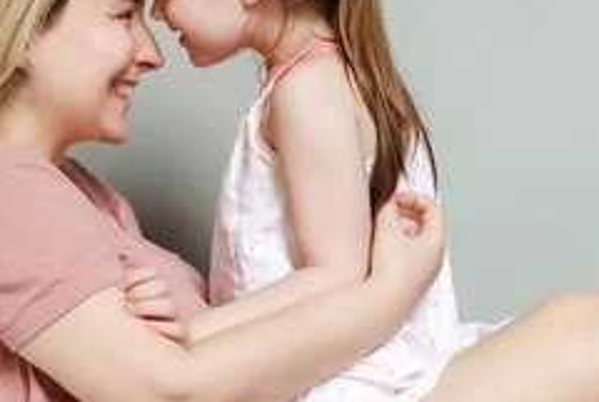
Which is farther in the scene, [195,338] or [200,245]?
[200,245]

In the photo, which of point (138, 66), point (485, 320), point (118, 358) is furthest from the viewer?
point (485, 320)

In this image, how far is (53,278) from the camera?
1255 mm

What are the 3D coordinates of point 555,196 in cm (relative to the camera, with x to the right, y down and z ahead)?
(31, -1, 183)

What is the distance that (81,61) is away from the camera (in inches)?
57.4

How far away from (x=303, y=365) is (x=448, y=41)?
0.67 meters

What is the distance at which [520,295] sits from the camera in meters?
1.81

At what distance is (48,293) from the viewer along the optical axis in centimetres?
125

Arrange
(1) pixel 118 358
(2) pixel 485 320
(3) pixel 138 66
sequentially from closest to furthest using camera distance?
(1) pixel 118 358
(3) pixel 138 66
(2) pixel 485 320

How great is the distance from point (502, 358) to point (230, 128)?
0.61 meters

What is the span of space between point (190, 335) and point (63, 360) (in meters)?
0.12

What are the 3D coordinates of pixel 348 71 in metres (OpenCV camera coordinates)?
(0.05, -0.13, 1.50)

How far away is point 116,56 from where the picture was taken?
4.83 ft

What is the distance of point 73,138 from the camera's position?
59.1 inches

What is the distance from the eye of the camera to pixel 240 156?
1557 mm

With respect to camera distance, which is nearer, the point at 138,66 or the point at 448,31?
the point at 138,66

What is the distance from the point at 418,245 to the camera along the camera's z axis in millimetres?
1407

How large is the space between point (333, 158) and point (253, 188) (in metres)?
0.14

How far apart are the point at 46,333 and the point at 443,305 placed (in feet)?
1.48

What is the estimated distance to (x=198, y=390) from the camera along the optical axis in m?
1.24

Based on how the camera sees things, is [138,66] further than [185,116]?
No

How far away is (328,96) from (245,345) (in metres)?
0.30

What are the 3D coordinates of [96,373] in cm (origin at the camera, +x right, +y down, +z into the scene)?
(-17, 14, 124)
